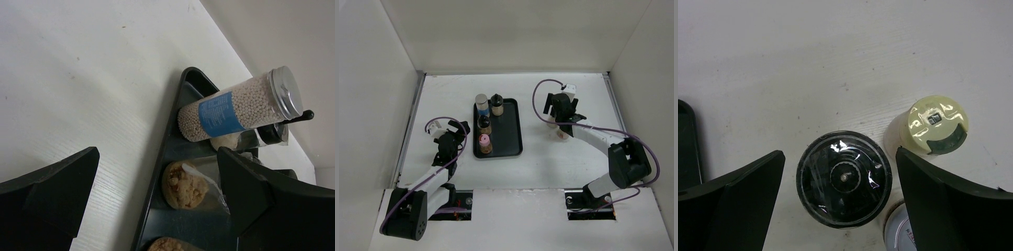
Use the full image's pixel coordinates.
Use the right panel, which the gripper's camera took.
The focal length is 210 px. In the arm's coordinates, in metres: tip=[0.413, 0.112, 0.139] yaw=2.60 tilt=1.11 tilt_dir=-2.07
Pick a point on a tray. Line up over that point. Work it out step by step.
Tray: pixel (686, 140)
Going straight down, the gripper lands at: (839, 154)
Gap right in the image ≈ -0.232 m
Gap up in the image ≈ 0.036 m
Image right, in the arm's axes = (cos(yaw), sin(yaw)) = (cos(2.60), sin(2.60)) = (-0.857, 0.516)
Image up, in the arm's axes = (-sin(yaw), cos(yaw)) = (-0.516, -0.857)
Move = gap right × image right + gap up × image up = -0.232 × (-0.857, 0.516) + 0.036 × (-0.516, -0.857) = (0.180, -0.151) m
Goal = tip + move = (0.413, 0.112) + (0.180, -0.151) = (0.593, -0.039) m
Length of the move = √(0.180² + (-0.151)²) = 0.235 m
Lined up before the move (within 0.02 m)? 0.235 ≥ 0.02, so no
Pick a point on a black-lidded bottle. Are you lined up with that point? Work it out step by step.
Black-lidded bottle: pixel (844, 185)
Going straight down, the gripper lands at: (839, 154)
Gap right in the image ≈ 0.005 m
Gap up in the image ≈ -0.022 m
Image right, in the arm's axes = (cos(yaw), sin(yaw)) = (cos(2.60), sin(2.60)) = (-0.857, 0.516)
Image up, in the arm's axes = (-sin(yaw), cos(yaw)) = (-0.516, -0.857)
Move = gap right × image right + gap up × image up = 0.005 × (-0.857, 0.516) + (-0.022) × (-0.516, -0.857) = (0.007, 0.021) m
Goal = tip + move = (0.413, 0.112) + (0.007, 0.021) = (0.420, 0.133) m
Length of the move = √(0.007² + 0.021²) = 0.022 m
Lined up (within 0.02 m)? 0.022 ≥ 0.02, so no
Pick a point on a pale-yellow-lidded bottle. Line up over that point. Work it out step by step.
Pale-yellow-lidded bottle: pixel (935, 125)
Going straight down, the gripper lands at: (839, 154)
Gap right in the image ≈ 0.072 m
Gap up in the image ≈ 0.021 m
Image right, in the arm's axes = (cos(yaw), sin(yaw)) = (cos(2.60), sin(2.60)) = (-0.857, 0.516)
Image up, in the arm's axes = (-sin(yaw), cos(yaw)) = (-0.516, -0.857)
Move = gap right × image right + gap up × image up = 0.072 × (-0.857, 0.516) + 0.021 × (-0.516, -0.857) = (-0.073, 0.019) m
Goal = tip + move = (0.413, 0.112) + (-0.073, 0.019) = (0.340, 0.131) m
Length of the move = √((-0.073)² + 0.019²) = 0.075 m
Lined up before the move (within 0.02 m)? 0.075 ≥ 0.02, so no
